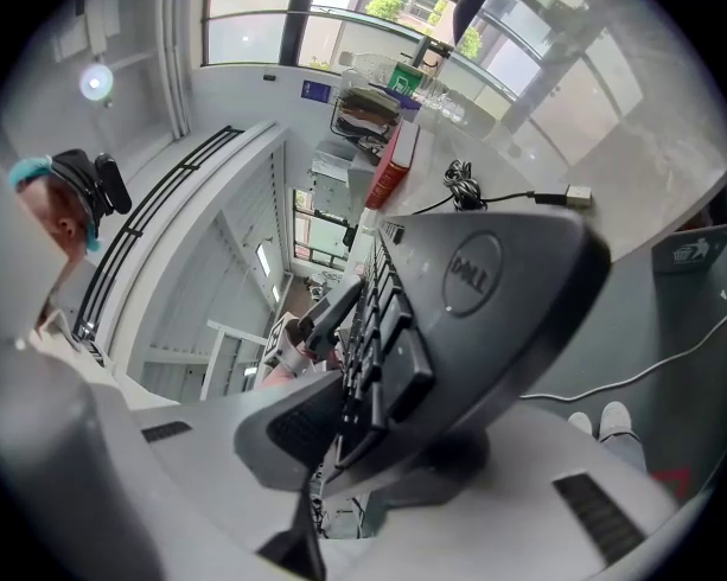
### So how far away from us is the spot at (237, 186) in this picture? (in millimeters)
Approx. 1827 mm

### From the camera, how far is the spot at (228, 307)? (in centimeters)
Approx. 327.4 cm

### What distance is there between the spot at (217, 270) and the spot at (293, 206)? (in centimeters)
Approx. 204.3 cm

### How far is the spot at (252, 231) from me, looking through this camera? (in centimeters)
Approx. 295.5 cm

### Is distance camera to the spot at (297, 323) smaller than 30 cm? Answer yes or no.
Yes

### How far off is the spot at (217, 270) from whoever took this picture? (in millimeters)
Approx. 2571 mm

